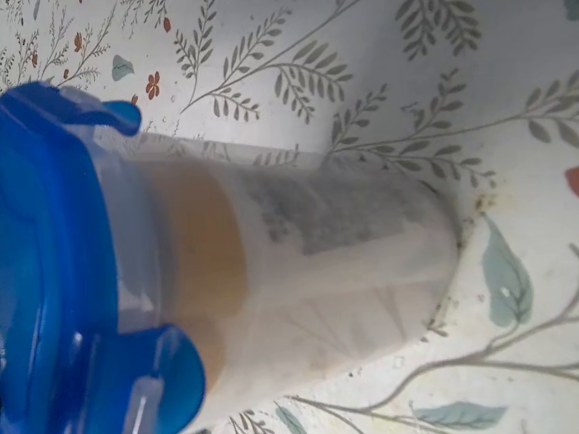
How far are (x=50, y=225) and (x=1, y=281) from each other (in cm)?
3.0

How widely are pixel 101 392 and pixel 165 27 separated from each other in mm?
263

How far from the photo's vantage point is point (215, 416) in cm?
11.2

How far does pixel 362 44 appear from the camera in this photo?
0.21 metres

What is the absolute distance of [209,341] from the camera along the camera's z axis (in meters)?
0.10

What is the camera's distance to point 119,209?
0.264 feet

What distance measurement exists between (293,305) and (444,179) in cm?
9.4

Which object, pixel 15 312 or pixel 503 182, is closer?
pixel 15 312

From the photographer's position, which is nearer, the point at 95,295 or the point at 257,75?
the point at 95,295

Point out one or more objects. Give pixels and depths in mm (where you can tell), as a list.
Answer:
- cream bottle (303, 222)
- tall clear-plastic jar (361, 294)
- lid clip (154, 387): 83 mm

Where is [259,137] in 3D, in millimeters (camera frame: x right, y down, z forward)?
(-17, -38, 246)

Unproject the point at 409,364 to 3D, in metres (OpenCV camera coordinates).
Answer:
(0.040, 0.051, 0.203)

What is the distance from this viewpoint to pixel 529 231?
0.586 feet

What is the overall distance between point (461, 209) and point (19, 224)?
0.15 metres

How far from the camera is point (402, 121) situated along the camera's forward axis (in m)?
0.20

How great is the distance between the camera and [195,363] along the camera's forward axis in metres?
0.09

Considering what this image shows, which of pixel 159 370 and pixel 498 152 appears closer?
pixel 159 370

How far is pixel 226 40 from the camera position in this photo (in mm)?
258
